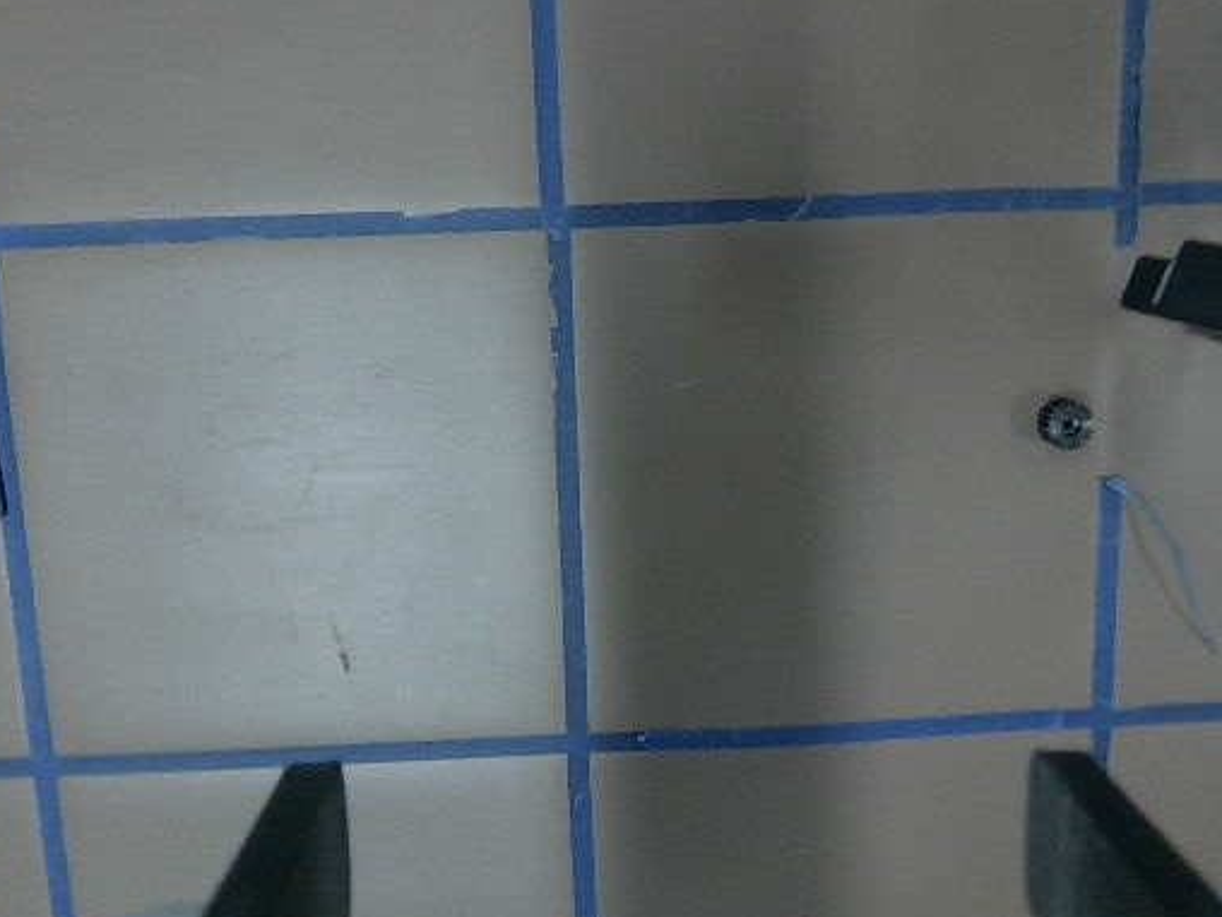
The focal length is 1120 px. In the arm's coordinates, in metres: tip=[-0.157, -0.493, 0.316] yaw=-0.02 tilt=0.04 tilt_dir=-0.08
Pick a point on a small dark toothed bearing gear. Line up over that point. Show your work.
Small dark toothed bearing gear: pixel (1064, 422)
Spot straight below the gripper: (599, 427)
Error right in the picture ≈ 0.202 m
Error up in the picture ≈ -0.002 m
Picture right, in the arm's axes = (cos(yaw), sin(yaw)) = (cos(-0.02), sin(-0.02)) = (1.000, -0.020)
Picture up, in the arm's axes = (-sin(yaw), cos(yaw)) = (0.020, 1.000)
Move = error right * picture right + error up * picture up = 0.202 * (1.000, -0.020) + (-0.002) * (0.020, 1.000) = (0.202, -0.006) m
Target = tip + move = (-0.157, -0.493) + (0.202, -0.006) = (0.045, -0.499) m
Length of the move = sqrt(0.202^2 + (-0.006)^2) = 0.202 m
Lined up to begin with (within 0.02 m)? 0.202 >= 0.02, so no
